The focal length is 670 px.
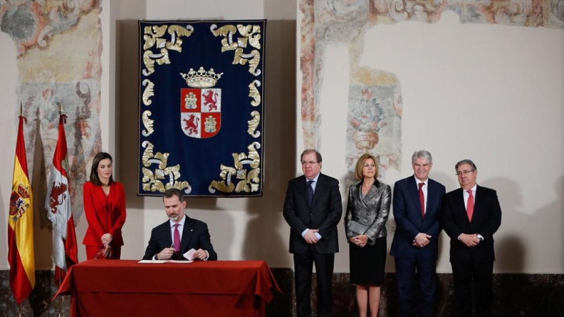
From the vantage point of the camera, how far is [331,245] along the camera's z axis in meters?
6.71

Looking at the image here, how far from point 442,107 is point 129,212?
4034 mm

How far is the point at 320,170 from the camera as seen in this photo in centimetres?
750

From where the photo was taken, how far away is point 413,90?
7793 millimetres

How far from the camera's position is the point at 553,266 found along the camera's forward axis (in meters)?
7.74

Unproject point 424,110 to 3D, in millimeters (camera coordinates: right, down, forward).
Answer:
(1668, -566, 7793)

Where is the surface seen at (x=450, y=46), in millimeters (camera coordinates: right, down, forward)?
(1985, -1314, 7828)

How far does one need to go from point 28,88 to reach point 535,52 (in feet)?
19.7

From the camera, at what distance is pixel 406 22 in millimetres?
7828

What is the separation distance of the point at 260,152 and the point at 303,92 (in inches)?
34.3

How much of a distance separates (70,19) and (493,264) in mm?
5796

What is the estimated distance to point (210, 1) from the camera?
27.8 ft

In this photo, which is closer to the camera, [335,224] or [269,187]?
[335,224]

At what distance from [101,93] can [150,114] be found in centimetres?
64

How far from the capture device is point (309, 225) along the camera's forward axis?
22.1 feet

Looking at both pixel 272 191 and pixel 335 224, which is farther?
pixel 272 191

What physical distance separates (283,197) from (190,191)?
117 centimetres

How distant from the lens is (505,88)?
7828 millimetres

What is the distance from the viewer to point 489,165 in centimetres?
779

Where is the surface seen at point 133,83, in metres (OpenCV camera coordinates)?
(-1.88, -0.95, 8.45)
